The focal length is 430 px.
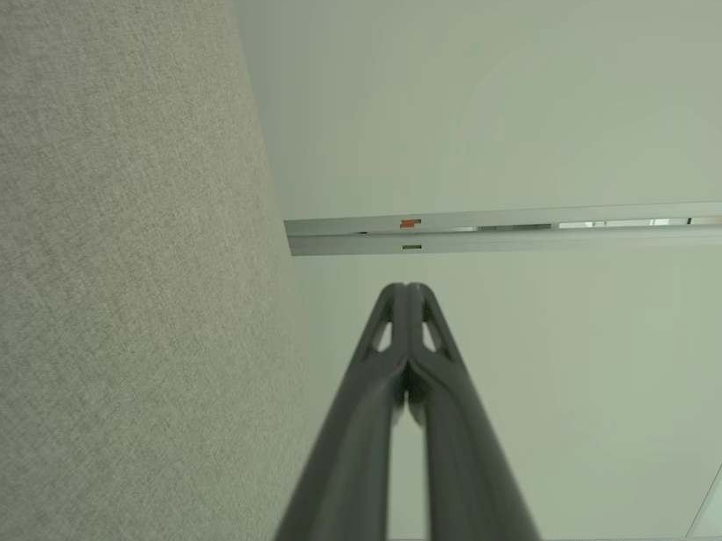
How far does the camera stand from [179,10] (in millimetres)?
271

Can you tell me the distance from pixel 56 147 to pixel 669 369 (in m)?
1.038

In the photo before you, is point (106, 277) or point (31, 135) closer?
point (31, 135)

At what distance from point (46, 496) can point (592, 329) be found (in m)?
0.874

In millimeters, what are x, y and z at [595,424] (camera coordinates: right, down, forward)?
(534, 351, 927)

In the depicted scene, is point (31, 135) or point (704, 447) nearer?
point (31, 135)

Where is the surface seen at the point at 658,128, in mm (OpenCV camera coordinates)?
(471, -227, 638)

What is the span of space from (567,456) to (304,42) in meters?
1.039

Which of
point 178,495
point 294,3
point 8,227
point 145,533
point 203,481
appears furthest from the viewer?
point 294,3

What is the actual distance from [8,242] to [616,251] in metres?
0.828

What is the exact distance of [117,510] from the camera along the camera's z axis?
20.3 centimetres

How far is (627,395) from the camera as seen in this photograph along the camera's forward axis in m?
0.878

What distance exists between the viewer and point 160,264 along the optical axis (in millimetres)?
239

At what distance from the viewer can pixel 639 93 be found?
619 mm

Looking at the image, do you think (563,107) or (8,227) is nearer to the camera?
(8,227)

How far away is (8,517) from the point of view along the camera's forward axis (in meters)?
0.155

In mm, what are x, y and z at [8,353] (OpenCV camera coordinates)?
(-126, 30, 158)

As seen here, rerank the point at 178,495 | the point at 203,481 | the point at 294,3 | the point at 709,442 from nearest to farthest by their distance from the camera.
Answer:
the point at 178,495
the point at 203,481
the point at 294,3
the point at 709,442

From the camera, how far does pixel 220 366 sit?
29.6 cm

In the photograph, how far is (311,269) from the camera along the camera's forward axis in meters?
0.839

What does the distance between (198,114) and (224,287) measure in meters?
0.117

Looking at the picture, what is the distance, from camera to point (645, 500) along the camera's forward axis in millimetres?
1021

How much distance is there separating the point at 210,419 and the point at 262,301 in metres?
0.115
